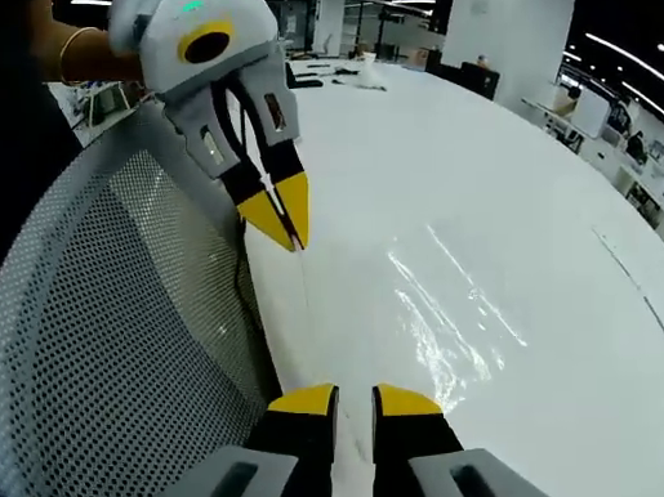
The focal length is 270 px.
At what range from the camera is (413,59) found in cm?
476.0

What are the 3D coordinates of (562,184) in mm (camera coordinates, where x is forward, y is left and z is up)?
(462, -545, 159)

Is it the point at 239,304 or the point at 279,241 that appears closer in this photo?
the point at 279,241

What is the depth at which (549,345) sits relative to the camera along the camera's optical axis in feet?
0.64

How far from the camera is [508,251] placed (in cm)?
28.3

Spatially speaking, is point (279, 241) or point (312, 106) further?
point (312, 106)

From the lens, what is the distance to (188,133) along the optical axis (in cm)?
13.5

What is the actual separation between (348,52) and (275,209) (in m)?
6.94

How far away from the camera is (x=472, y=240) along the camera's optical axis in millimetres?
293

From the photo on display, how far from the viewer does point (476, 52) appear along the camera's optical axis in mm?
1902

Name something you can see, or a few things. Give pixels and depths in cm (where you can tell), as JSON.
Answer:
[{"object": "mesh panel", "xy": [119, 349]}, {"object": "bag", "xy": [454, 323], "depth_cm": 21.4}]

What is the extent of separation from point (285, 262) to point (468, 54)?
3009mm

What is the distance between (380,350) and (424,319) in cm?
5.0

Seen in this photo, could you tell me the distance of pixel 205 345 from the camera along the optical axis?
6.59 inches

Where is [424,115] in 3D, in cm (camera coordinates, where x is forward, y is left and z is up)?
(62.9, -23.9, 35.6)

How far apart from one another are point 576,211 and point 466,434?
0.52 metres

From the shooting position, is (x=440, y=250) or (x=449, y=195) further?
(x=449, y=195)

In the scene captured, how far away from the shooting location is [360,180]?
0.36m
